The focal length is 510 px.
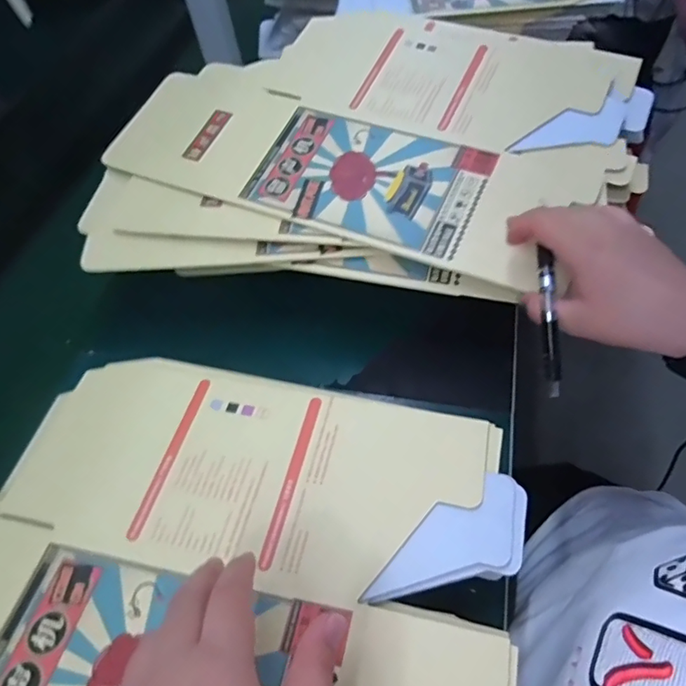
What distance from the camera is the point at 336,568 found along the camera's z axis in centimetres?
32.7

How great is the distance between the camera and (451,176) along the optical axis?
0.470 meters

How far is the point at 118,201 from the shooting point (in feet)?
1.682

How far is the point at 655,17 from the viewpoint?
0.999 m

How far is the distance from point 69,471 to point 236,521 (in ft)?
0.455

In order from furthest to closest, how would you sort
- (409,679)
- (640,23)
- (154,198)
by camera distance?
(640,23) → (154,198) → (409,679)

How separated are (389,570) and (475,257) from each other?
0.255 metres

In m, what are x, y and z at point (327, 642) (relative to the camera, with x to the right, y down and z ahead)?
(-0.007, 0.146, 0.244)

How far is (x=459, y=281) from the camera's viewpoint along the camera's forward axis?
0.443m

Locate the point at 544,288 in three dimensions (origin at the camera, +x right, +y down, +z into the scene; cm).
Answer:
(14.8, -4.0, 36.7)

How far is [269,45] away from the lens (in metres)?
0.869

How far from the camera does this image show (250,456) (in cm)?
38.1

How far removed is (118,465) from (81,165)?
2.772ft

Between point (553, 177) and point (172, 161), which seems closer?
point (553, 177)

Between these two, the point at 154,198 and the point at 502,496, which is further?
the point at 154,198

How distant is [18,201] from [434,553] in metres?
0.954

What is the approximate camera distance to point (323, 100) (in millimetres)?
533

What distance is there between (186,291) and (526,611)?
1.421 ft

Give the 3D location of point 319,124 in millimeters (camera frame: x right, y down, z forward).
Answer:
(-23, -220, 518)

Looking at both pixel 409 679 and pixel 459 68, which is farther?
pixel 459 68

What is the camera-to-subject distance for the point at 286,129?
20.50 inches

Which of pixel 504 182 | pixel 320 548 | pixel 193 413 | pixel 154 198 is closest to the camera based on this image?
pixel 320 548

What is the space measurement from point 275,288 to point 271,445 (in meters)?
0.220
